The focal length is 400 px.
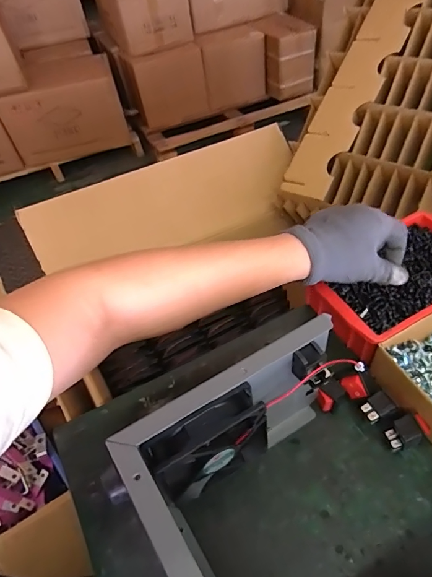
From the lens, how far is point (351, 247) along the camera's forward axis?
37.8 centimetres

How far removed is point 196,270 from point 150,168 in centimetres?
50.2

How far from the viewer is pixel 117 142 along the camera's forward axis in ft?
7.134

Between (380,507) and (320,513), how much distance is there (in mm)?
54

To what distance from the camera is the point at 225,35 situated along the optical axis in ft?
7.310

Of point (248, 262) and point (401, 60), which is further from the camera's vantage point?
point (401, 60)

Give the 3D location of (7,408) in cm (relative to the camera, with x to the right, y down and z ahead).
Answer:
(-12.3, 7.2, 23.9)

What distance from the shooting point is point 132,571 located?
12.30 inches

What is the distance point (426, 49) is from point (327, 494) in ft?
2.451

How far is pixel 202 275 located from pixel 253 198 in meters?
0.565

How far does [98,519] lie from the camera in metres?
0.350

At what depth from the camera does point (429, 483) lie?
33.2cm

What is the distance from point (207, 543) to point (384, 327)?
0.264 metres

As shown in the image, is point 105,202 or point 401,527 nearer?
point 401,527

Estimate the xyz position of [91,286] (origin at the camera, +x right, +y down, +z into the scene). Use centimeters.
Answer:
(-9.5, 0.0, 31.8)

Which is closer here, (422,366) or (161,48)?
(422,366)

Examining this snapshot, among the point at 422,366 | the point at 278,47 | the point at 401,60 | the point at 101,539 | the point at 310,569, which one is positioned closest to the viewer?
the point at 310,569

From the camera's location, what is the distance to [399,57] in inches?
28.33

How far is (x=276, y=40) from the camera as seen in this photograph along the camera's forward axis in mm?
2082

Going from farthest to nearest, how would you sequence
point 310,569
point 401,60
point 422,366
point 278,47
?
point 278,47, point 401,60, point 422,366, point 310,569

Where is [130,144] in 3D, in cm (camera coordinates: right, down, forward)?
(-43.2, -72.8, 221.6)

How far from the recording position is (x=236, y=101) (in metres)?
2.336

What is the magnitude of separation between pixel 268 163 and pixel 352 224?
1.668 feet
